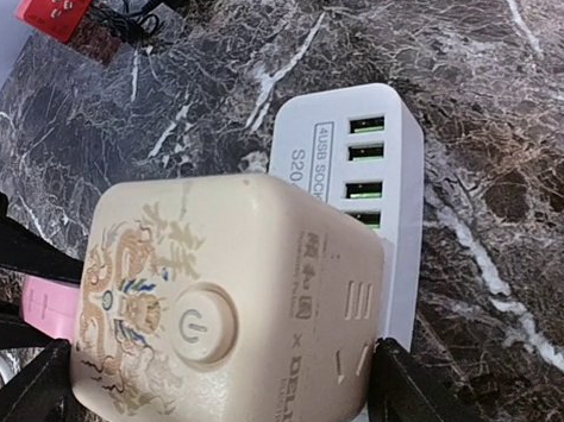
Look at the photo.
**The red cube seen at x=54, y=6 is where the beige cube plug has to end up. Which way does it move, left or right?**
left

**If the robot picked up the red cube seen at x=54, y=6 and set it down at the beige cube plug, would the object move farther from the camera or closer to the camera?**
closer

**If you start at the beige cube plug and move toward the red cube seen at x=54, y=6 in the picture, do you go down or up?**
up

